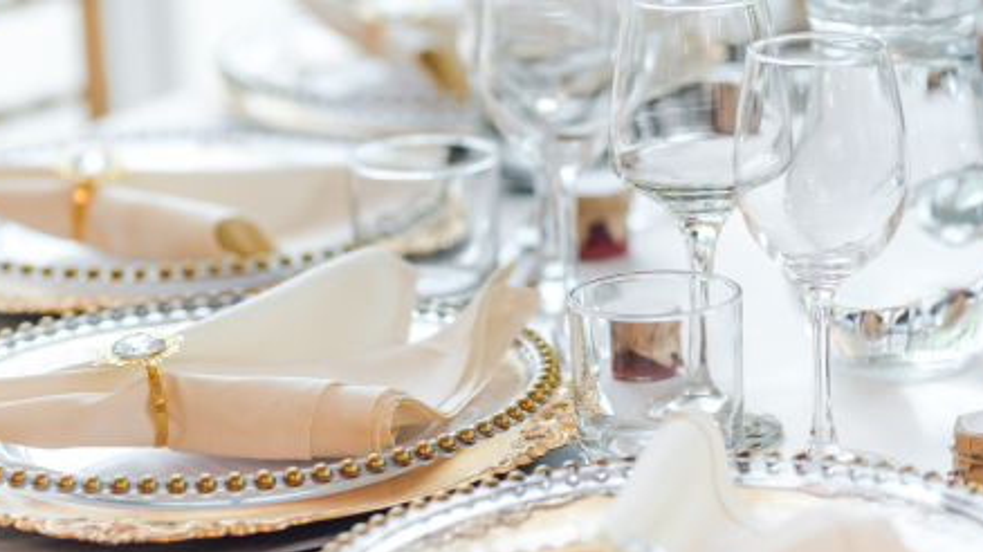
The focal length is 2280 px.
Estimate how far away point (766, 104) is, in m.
1.10
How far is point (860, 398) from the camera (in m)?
1.31
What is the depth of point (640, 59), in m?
1.22
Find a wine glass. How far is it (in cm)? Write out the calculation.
Position in the image: (822, 173)
Edges: (818, 34), (827, 456)
Size in the image = sqrt((827 - 818)**2 + (456 - 34)**2) = 422 px
Physical size ~ 20.4 cm
Depth = focal length * physical size / size in the image = 2280 * 20.4 / 422 = 110.2 cm
